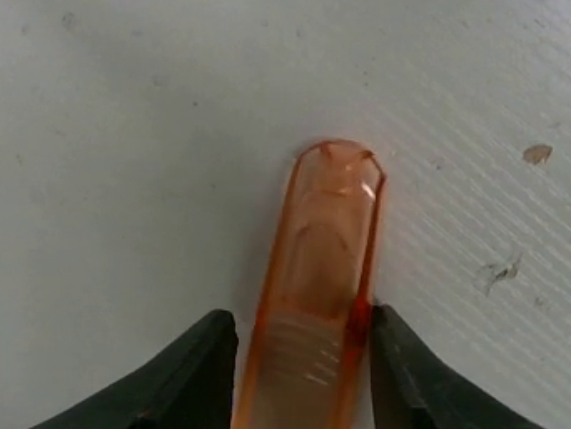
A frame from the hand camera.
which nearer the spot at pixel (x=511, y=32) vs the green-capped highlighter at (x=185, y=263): not in view
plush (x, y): plush not visible
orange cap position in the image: (x=331, y=216)
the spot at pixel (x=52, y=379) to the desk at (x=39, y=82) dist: 7.3 cm
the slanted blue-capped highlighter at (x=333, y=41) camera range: not in the image
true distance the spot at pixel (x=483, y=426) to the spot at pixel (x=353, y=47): 8.6 cm
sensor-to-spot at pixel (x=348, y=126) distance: 14.1 cm
